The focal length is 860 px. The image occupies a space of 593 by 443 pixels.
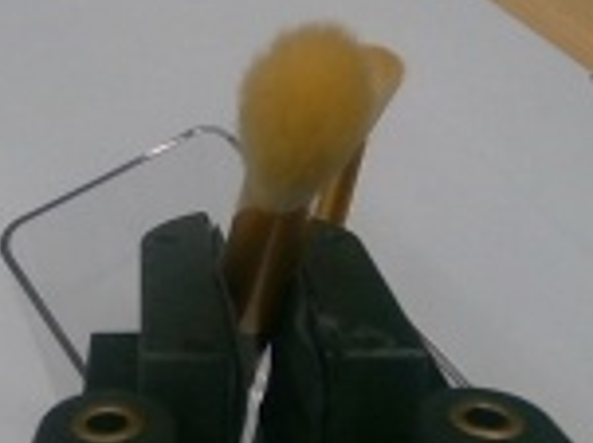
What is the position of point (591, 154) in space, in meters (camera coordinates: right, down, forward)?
(0.111, -0.026, 0.350)

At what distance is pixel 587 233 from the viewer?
328 millimetres

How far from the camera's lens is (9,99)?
344 millimetres

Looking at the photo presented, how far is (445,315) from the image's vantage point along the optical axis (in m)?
0.301

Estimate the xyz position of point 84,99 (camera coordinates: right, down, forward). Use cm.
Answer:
(-8.9, -5.1, 34.8)

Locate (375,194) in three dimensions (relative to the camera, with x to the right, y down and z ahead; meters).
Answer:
(0.028, -0.010, 0.330)

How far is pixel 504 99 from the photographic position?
36.5 cm

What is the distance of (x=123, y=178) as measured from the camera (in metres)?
0.198

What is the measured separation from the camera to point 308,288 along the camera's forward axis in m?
0.088

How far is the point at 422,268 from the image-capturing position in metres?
0.312

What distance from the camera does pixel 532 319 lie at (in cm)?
30.4

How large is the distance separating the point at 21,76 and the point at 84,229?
0.595ft

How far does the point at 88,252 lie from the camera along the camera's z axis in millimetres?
200
